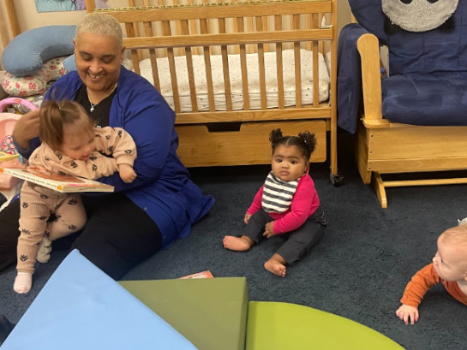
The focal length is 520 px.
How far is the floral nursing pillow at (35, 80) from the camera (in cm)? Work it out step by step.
Endpoints: (2, 88), (67, 71)
Real size ≈ 33.4 cm
Apparent size = √((67 − 2)² + (88 − 71)²) = 67 px
Depth = focal length × real size / apparent size = 520 × 33.4 / 67 = 259.2 cm
